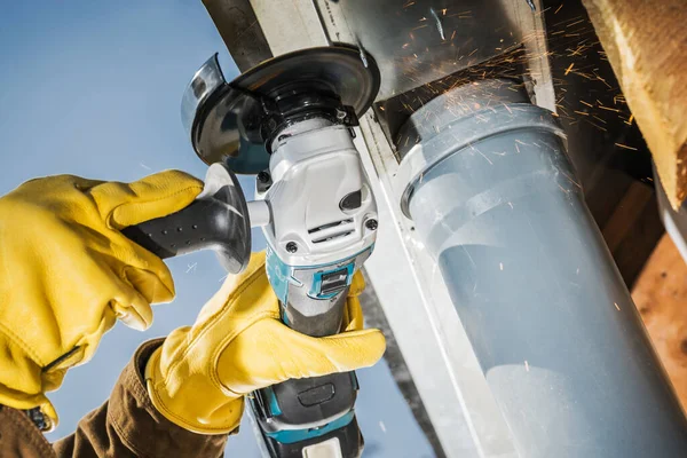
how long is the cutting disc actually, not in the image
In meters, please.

About 0.132 metres.

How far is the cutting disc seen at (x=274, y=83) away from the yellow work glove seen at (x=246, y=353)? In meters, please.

About 0.197 metres.

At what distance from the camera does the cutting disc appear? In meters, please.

About 0.501 metres.

